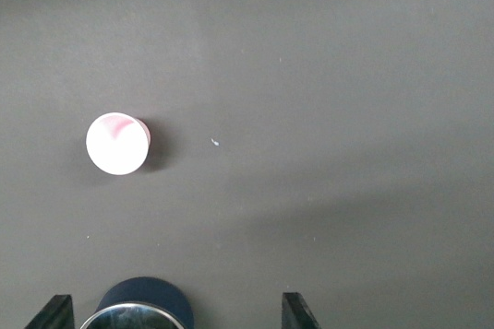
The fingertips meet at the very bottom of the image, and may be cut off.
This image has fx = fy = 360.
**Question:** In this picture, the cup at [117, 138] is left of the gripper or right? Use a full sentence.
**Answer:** With the gripper as reference, the cup at [117, 138] sits to the left.

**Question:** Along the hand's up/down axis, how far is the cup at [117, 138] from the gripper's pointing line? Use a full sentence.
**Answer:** In the gripper frame, the vertical correction needed to align with the cup at [117, 138] is 9.1 centimeters up.

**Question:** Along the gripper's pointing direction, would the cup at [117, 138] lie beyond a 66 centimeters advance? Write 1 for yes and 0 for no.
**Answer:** 0

